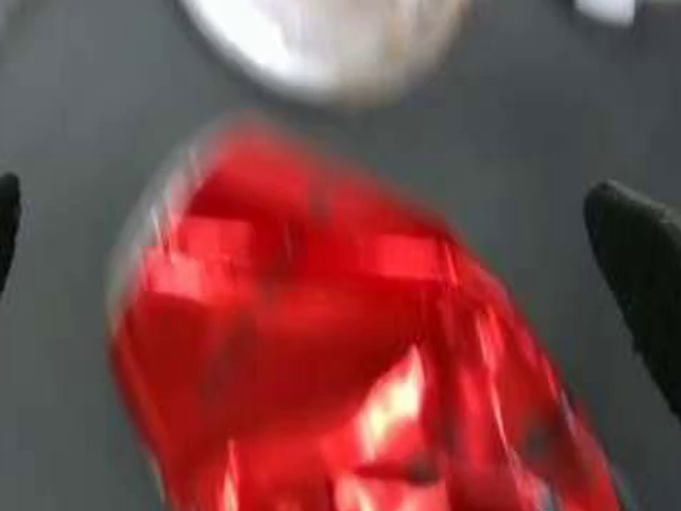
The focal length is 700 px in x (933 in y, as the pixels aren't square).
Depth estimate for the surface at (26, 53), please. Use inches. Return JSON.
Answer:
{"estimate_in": 8.1}
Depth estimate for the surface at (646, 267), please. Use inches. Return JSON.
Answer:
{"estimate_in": 4.5}
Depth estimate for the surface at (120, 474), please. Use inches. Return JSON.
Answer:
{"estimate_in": 7.0}
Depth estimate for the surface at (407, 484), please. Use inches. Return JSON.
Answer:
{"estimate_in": 5.8}
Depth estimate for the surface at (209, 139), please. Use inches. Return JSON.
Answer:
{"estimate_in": 8.4}
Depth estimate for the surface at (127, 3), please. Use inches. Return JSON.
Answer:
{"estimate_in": 8.7}
